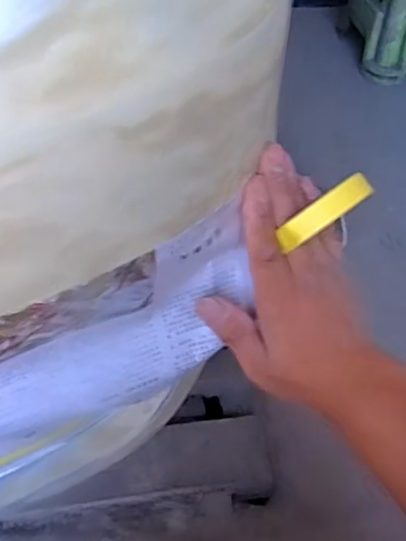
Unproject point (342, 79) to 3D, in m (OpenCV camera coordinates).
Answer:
(0.412, -0.569, 1.624)

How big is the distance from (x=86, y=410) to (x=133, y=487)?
463mm

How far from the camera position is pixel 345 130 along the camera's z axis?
5.005 feet

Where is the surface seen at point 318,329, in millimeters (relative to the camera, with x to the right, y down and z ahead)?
(70, 35, 337)

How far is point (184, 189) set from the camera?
264 mm

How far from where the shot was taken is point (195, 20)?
0.728 ft

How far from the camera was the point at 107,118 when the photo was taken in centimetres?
21.8

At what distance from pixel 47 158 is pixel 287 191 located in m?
0.163

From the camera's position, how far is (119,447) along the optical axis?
450 millimetres

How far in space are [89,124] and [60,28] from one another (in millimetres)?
35

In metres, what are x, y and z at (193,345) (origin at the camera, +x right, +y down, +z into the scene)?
(-0.006, 0.048, 0.366)

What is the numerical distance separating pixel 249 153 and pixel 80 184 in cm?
10.9

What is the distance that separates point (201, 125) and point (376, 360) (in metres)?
0.188

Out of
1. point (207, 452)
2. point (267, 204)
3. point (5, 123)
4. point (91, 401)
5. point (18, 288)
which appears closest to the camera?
point (5, 123)

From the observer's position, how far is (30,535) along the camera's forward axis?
74.0 cm

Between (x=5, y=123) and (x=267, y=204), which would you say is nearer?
(x=5, y=123)

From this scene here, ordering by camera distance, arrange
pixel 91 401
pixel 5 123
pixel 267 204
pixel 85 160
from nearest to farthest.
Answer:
pixel 5 123 → pixel 85 160 → pixel 267 204 → pixel 91 401

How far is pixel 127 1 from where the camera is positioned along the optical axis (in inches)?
8.06

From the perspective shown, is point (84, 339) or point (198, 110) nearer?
point (198, 110)

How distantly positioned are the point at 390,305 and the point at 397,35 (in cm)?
83.3

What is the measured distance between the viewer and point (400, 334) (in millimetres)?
1122

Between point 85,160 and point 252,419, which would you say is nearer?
point 85,160

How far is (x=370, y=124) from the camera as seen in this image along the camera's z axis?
62.12 inches
